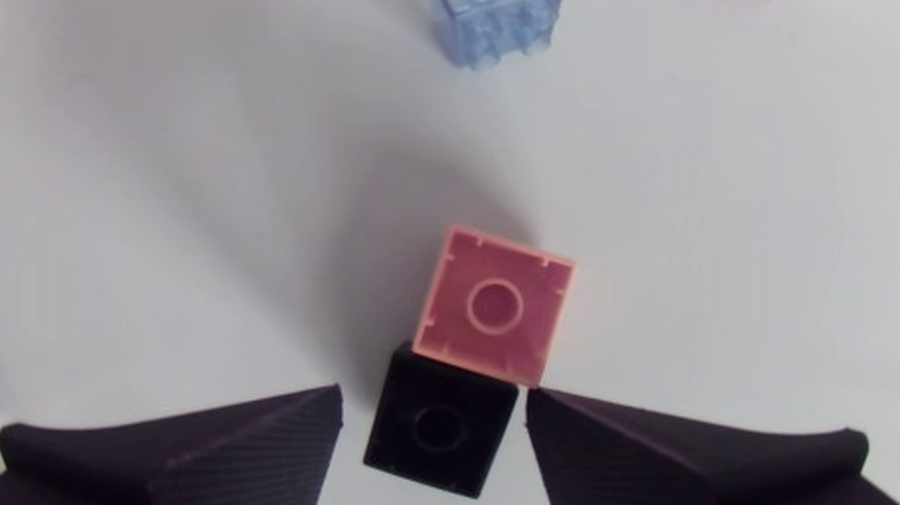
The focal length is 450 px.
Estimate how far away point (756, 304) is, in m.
0.119
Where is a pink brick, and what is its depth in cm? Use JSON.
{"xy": [500, 281], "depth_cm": 10.6}
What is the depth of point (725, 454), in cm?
5.1
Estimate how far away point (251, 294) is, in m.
0.133
